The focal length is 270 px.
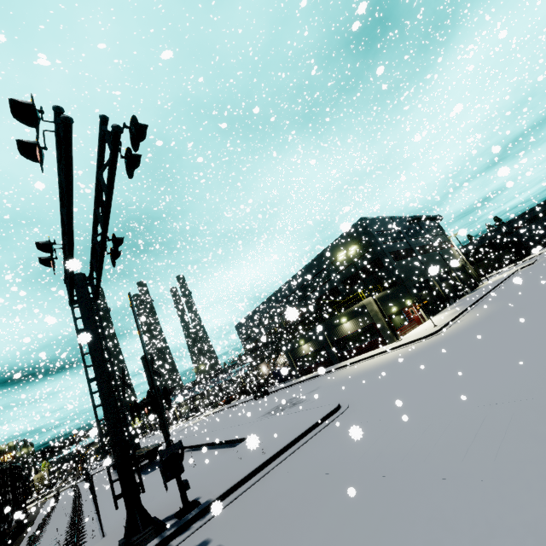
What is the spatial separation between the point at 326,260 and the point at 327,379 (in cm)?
1998

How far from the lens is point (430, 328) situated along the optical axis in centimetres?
2412

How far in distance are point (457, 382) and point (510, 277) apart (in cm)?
3826

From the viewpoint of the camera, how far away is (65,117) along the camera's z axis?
467 centimetres

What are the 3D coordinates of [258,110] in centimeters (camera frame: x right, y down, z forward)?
(-21, -224, 376)

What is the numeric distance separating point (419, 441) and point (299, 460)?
14.1 feet

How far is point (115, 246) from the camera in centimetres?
855

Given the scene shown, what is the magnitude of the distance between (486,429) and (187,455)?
23037mm

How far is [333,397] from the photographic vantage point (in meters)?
16.3

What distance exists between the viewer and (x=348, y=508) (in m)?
5.53

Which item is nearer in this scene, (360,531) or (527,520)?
(527,520)

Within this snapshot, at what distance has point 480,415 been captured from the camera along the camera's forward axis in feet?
21.6

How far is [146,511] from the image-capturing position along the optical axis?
8.30 metres

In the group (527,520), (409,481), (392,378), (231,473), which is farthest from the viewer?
(392,378)

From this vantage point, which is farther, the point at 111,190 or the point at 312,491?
the point at 312,491

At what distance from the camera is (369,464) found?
6.82 m

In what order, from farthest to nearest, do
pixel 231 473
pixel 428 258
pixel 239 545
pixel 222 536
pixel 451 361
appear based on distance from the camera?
pixel 428 258 → pixel 451 361 → pixel 231 473 → pixel 222 536 → pixel 239 545

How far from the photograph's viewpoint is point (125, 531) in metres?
8.11

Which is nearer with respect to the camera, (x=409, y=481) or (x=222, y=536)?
(x=409, y=481)

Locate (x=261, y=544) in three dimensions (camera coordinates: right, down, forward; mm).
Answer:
(-242, 5704, 5730)

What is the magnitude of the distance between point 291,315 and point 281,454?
379 inches

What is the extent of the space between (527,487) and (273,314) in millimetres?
49917

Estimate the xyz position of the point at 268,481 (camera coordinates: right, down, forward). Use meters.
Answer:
(-0.15, 6.71, 8.78)
